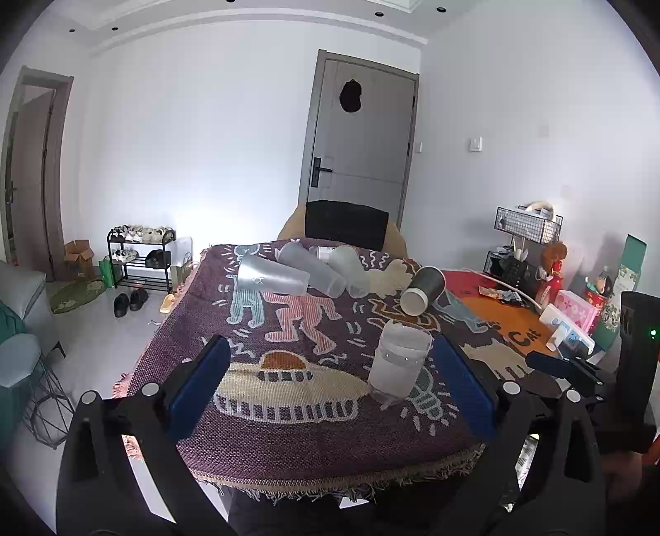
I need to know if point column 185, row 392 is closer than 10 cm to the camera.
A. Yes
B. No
A.
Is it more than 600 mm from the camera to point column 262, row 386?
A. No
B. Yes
A.
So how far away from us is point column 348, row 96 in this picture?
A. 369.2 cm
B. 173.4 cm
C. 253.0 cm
B.
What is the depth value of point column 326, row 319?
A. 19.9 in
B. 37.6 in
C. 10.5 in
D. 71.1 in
A.
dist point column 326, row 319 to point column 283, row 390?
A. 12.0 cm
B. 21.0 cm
B.
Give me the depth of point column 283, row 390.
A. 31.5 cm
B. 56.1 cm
A.
